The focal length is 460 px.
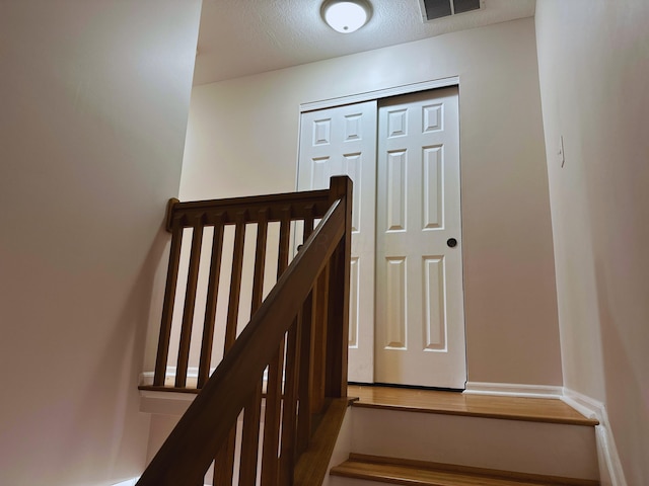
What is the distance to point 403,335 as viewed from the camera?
283cm

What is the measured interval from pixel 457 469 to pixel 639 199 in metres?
1.02

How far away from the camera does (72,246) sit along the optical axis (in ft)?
5.31

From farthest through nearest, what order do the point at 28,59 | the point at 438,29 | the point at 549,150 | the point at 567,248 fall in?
the point at 438,29 > the point at 549,150 > the point at 567,248 > the point at 28,59

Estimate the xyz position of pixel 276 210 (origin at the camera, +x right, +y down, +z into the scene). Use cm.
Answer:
(-21, -14, 198)

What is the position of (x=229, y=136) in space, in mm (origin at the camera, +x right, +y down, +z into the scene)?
(-734, -828, 3559)

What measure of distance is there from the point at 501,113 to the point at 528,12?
0.67 meters

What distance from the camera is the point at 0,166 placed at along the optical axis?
136cm

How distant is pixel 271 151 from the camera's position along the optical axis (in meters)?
3.42

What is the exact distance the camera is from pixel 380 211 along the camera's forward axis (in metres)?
3.06

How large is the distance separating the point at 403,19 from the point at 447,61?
1.32 feet

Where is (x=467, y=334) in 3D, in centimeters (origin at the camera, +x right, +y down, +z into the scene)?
(82, 52, 262)

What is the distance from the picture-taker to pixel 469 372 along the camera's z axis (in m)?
2.56

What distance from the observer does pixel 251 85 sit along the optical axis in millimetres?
3635

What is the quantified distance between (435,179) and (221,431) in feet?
7.94

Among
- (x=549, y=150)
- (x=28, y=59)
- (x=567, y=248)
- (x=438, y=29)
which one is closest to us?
(x=28, y=59)

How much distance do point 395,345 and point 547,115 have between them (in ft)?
5.20

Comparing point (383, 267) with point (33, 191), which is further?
point (383, 267)

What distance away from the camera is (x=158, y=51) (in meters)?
2.09

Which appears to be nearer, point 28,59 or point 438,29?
point 28,59

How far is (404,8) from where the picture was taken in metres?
2.88

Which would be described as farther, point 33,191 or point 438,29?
point 438,29

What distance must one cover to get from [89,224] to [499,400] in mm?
1947
